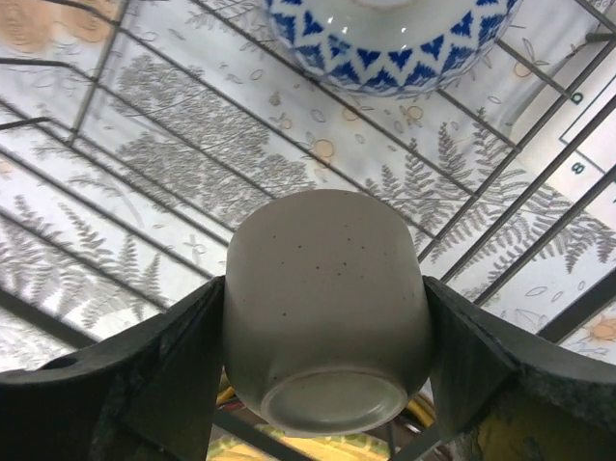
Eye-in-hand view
The width of the small pale olive cup at pixel (323, 327) is 0.056 m.
Seen from the camera, the blue-patterned bowl at pixel (391, 38) lies at a depth of 0.144 m.
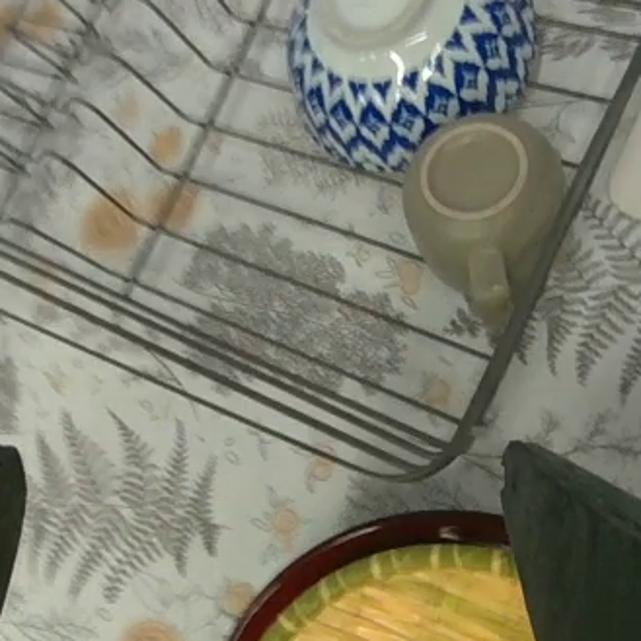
The width of the small olive cup at pixel (484, 191) is 0.057 m.
Seen from the camera, the blue patterned bowl at pixel (412, 45) lies at a depth of 0.344 m.
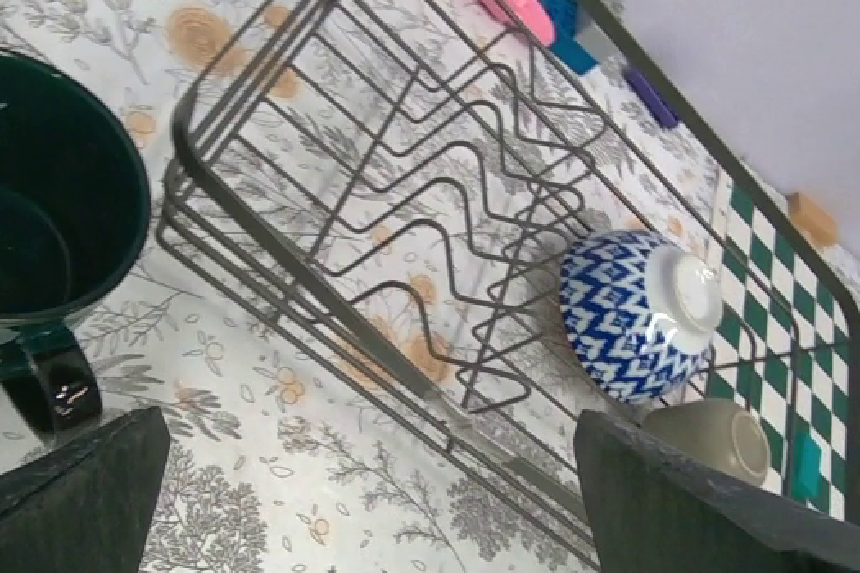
The width of the blue patterned bowl at pixel (644, 313) is 0.098 m.
Seen from the camera, the dish rack at pixel (382, 215) lies at a depth of 0.400 m.
